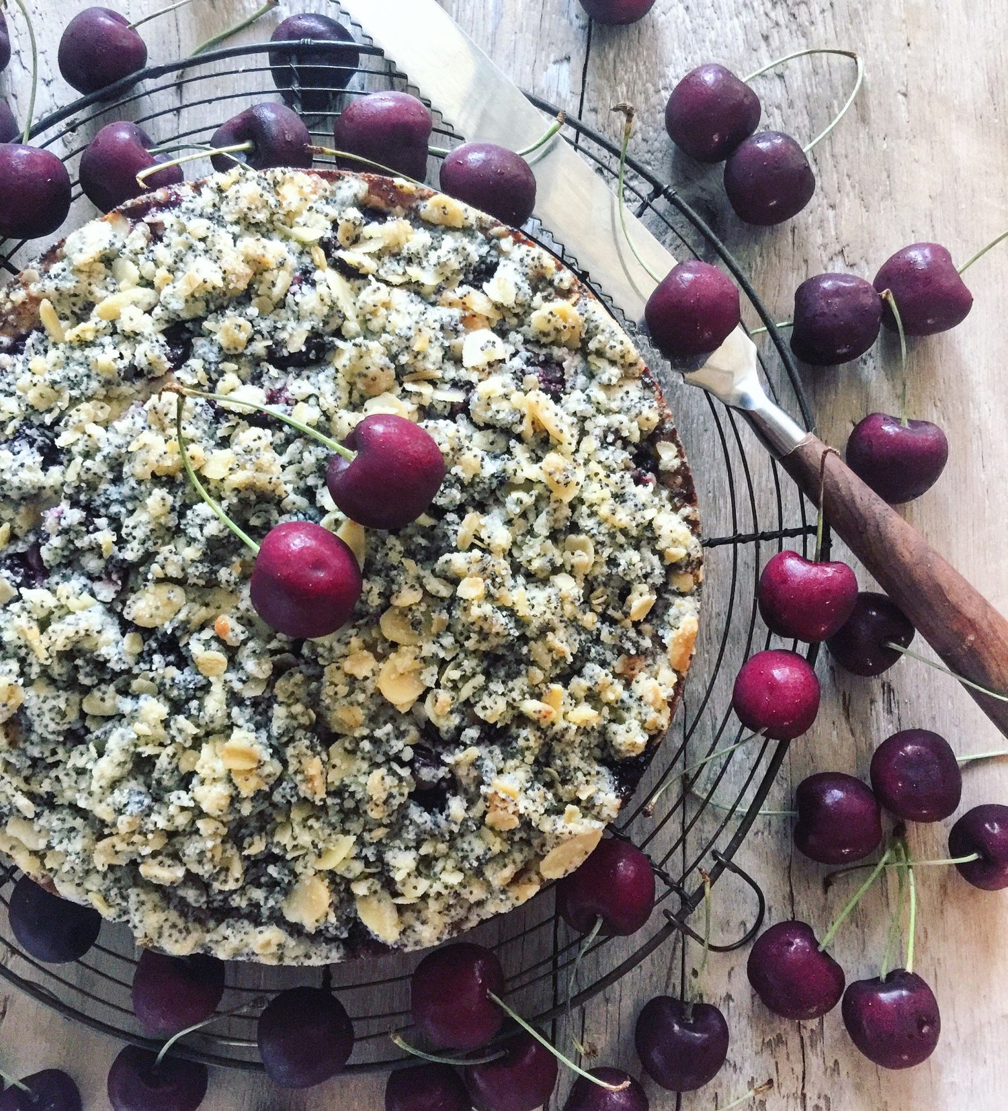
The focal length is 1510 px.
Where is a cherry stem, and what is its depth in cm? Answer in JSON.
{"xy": [271, 413], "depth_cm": 32.5}
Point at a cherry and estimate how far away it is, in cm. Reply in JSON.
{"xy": [386, 472], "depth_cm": 31.9}
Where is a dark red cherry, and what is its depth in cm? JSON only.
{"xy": [304, 580], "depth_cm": 31.8}
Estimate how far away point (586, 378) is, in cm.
36.4
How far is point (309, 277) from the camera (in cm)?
35.2
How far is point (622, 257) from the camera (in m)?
0.398
